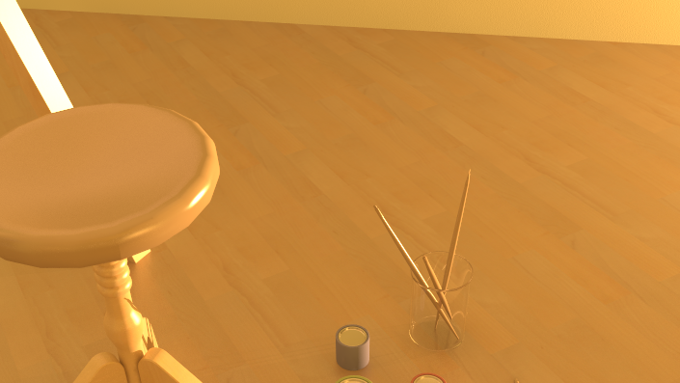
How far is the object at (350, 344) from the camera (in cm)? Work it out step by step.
Edges: (352, 324), (352, 370)
Real span ≈ 8.3 cm
Span in the image = 370 - 324 = 46 px
Focal length ≈ 860 px
Depth = focal length * real span / span in the image = 860 * 8.3 / 46 = 155.2 cm
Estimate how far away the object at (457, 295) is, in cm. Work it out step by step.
Edges: (444, 251), (431, 350)
Real span ≈ 17.9 cm
Span in the image = sqrt((444 - 431)^2 + (350 - 251)^2) = 100 px
Depth = focal length * real span / span in the image = 860 * 17.9 / 100 = 153.9 cm
